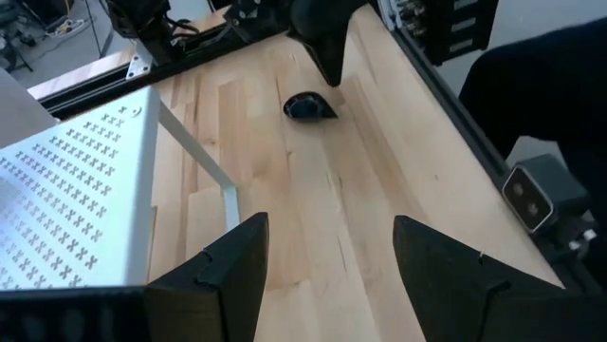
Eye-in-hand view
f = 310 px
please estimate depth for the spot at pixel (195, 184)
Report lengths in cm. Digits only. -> 39
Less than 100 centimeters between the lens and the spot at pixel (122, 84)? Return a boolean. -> True
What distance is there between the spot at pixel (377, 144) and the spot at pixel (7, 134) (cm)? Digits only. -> 53
